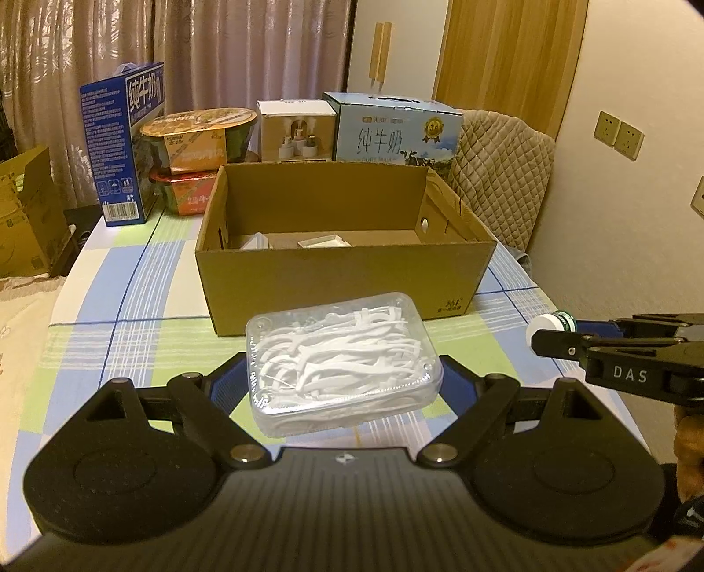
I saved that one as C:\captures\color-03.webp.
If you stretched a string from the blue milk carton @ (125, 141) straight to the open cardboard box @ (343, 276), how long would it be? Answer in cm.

43.1 centimetres

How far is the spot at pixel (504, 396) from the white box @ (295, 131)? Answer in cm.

54.9 centimetres

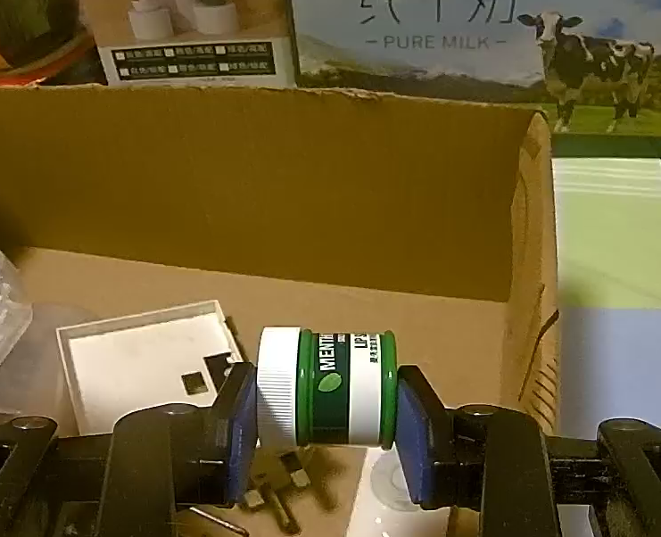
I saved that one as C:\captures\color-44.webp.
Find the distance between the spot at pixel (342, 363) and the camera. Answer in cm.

13.9 centimetres

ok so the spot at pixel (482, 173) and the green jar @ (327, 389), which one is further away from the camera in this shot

The spot at pixel (482, 173)

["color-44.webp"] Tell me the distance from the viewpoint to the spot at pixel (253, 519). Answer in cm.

28.8 centimetres

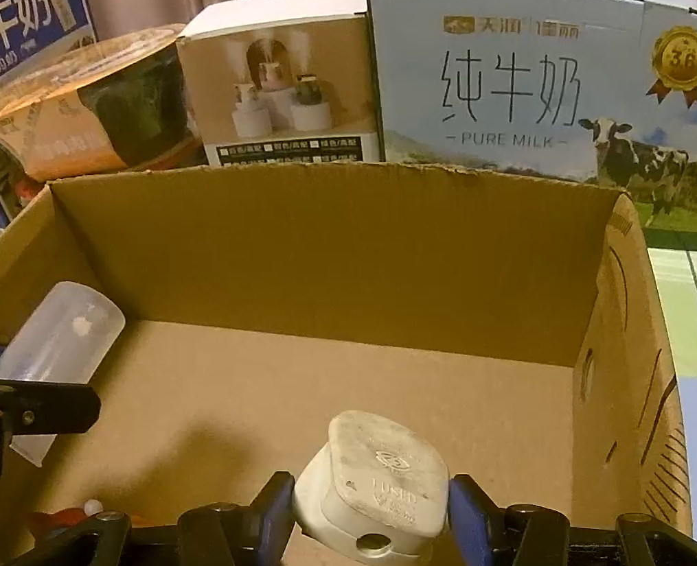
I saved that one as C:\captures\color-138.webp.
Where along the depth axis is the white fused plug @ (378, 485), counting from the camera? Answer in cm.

11.8 centimetres

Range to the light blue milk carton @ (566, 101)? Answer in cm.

30.1 centimetres

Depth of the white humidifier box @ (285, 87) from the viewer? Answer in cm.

33.2 centimetres

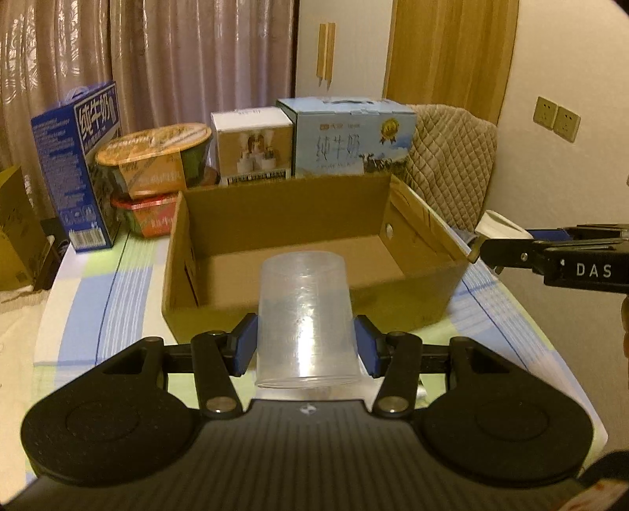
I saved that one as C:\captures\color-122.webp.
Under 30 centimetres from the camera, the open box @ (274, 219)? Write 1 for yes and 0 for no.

0

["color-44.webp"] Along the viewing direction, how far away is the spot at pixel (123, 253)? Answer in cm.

39.4 centimetres

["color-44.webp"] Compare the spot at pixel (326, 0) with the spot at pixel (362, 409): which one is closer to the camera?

The spot at pixel (362, 409)

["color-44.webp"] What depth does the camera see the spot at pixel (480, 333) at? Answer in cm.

34.5 centimetres

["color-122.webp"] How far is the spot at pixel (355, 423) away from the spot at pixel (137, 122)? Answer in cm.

150.2 centimetres

